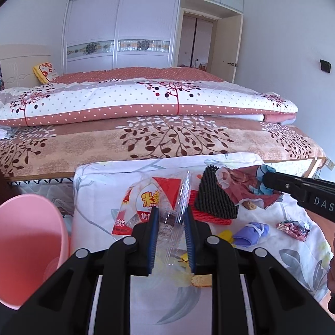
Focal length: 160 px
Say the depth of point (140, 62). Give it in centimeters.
roughly 201.9 centimeters
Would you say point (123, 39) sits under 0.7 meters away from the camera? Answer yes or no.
no
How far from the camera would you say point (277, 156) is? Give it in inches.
roughly 20.1 inches
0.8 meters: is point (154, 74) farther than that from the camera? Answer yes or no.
yes
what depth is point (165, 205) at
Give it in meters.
roughly 0.116 meters
